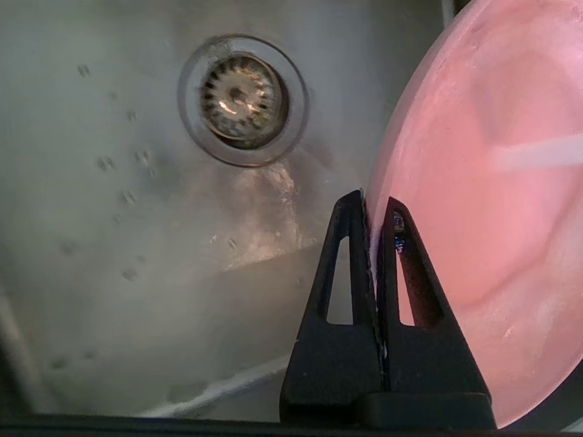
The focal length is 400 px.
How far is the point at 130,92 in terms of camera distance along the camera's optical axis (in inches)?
12.98

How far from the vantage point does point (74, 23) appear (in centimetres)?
31.0

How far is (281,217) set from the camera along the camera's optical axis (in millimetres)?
394

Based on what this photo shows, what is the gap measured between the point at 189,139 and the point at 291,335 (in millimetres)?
220

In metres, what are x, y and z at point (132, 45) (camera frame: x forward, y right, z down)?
(0.325, -0.126, -0.138)

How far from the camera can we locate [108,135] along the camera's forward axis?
1.081 ft

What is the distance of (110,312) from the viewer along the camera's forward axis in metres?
0.361

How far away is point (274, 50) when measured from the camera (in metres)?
0.364

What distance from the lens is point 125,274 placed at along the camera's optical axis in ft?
1.175

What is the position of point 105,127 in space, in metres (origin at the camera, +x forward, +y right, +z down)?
(0.328, -0.148, -0.073)

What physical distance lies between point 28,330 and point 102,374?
0.072 m

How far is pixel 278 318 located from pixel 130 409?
158 mm

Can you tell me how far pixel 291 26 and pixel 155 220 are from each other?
0.707 ft

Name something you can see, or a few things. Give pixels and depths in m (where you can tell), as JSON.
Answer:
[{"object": "round drain strainer", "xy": [238, 101], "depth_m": 0.361}, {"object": "thin plate", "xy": [520, 201]}]

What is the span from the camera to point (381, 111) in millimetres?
404
